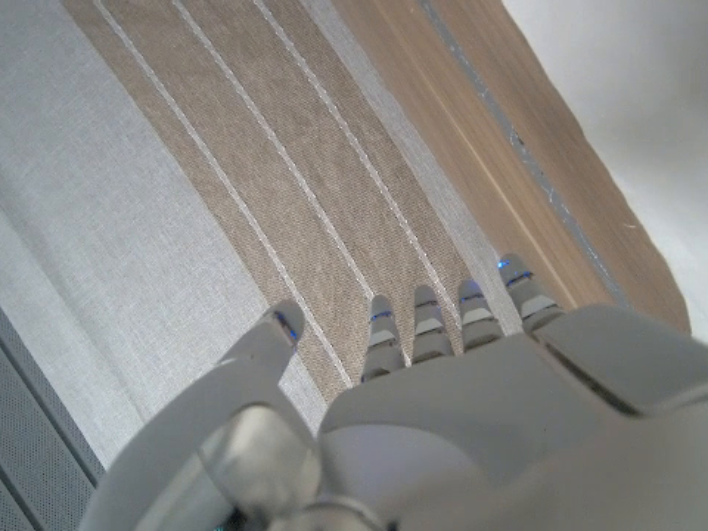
Can you tell if point 642,117 is closer to the camera than point 168,101?

yes

How far is point 642,117 away from point 188,294? I need it in mm.

roughly 644 millimetres

Point 188,294 is how far from the camera? I need it in mm.

roughly 610 millimetres

Could you tell me how far apart point 250,272 and point 258,301 really are? I need it in mm.

roughly 51 millimetres

Tell me the distance between point 168,101 and point 550,139. I need it in mm.

roughly 620 millimetres

What's the depth to point 258,301? I need it in mm.

roughly 594 millimetres

Give the depth of point 250,272 relative to the camera. I need it in mm.

roughly 593 millimetres

Point 550,139 or point 668,56, farther from camera?

point 550,139

